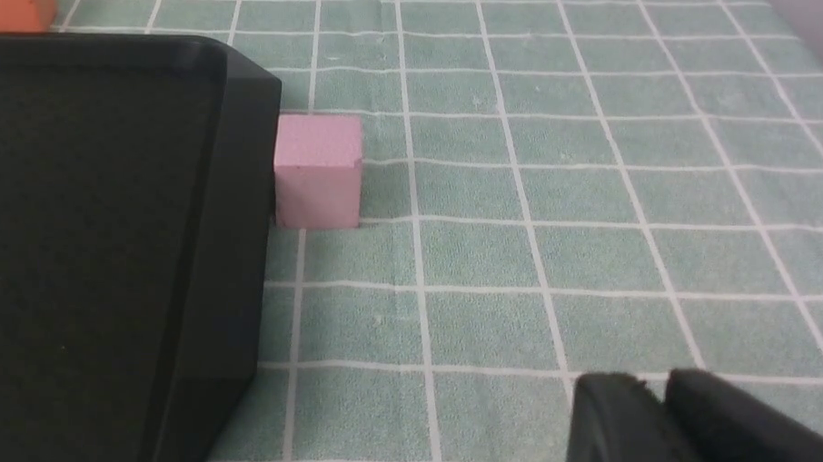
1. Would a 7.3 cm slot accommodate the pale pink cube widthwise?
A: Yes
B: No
A
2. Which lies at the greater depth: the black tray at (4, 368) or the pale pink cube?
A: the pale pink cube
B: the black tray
A
